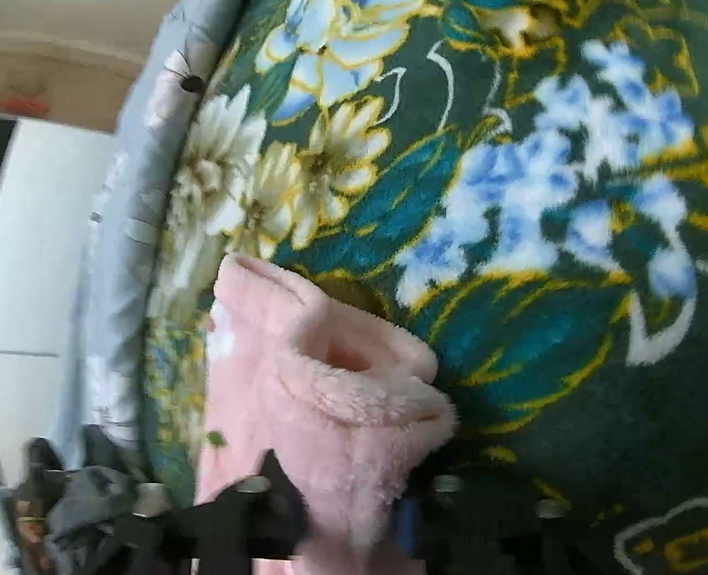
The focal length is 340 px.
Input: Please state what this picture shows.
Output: The picture shows a folded pink plush fabric item resting on a dark green floral textile, with a gripper partly visible at the bottom.
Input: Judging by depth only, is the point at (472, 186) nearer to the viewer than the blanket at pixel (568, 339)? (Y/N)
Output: N
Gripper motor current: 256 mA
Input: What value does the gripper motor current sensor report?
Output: The gripper motor current is 256 mA.
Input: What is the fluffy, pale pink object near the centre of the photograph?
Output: It is a folded item made of soft, plush fabric.
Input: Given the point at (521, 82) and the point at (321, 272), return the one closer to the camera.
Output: The point at (521, 82)
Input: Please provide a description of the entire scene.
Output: A pale pink, plush fabric item lies folded on a dark green textile decorated with blue, white and yellow flowers. To the left is a grey-blue fabric with a floral pattern, with white furniture beyond it. Dark, blurred parts of a gripper appear along the bottom edge.
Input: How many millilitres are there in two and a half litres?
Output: 2,500 millilitres
